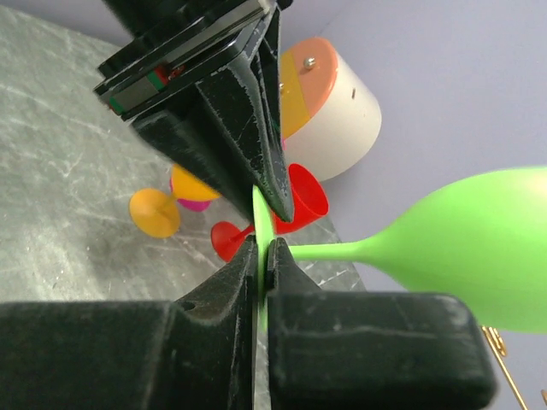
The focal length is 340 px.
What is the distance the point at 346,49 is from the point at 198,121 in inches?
30.08

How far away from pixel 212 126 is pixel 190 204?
0.387m

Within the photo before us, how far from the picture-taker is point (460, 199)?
0.548ft

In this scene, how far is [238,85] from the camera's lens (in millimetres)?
122

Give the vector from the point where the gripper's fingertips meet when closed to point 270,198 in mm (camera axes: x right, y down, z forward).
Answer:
(-1, -19, 5)

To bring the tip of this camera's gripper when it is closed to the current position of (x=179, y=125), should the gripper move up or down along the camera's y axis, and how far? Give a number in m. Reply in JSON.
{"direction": "up", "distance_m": 0.049}

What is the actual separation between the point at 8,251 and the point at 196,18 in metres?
0.318

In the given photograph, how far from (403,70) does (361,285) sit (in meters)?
0.495

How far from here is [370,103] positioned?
2.134ft

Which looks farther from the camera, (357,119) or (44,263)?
(357,119)

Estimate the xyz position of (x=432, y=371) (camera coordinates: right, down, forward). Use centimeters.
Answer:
(1.4, 1.5, 2.9)

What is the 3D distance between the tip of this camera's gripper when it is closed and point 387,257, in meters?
0.061

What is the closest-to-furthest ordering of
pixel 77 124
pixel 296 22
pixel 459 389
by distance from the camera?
pixel 459 389 < pixel 77 124 < pixel 296 22

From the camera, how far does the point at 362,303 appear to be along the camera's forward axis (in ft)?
0.110

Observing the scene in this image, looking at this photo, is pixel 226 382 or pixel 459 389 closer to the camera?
pixel 459 389

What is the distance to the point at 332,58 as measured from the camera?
0.586 metres

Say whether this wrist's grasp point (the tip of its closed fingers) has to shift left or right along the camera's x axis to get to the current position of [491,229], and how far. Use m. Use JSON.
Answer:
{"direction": "right", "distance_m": 0.101}

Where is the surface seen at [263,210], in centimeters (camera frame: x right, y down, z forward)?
(-0.7, 0.4, 15.2)

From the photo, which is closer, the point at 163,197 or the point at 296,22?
the point at 163,197

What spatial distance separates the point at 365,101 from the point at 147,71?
57.3 cm

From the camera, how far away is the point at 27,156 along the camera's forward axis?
1.201ft

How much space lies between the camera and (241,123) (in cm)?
13.1

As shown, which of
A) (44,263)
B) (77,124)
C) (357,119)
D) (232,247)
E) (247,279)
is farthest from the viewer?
(357,119)

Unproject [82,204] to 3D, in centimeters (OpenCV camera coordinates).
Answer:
(-22.9, 0.2, 38.7)

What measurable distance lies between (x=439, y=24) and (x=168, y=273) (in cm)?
70.4

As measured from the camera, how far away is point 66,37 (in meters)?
0.495

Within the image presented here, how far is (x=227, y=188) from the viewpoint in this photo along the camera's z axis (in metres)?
0.161
